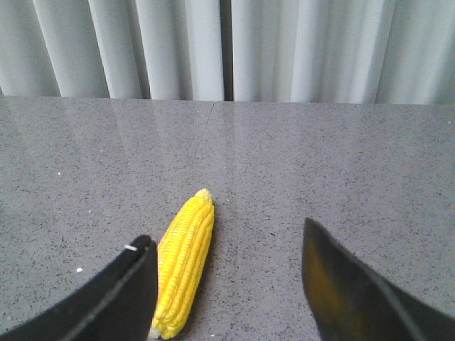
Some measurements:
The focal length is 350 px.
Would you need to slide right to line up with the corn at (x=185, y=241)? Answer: no
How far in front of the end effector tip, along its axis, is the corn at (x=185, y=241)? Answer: about 190 mm
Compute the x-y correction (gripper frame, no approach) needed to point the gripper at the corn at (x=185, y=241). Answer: left: 42 mm; down: 119 mm
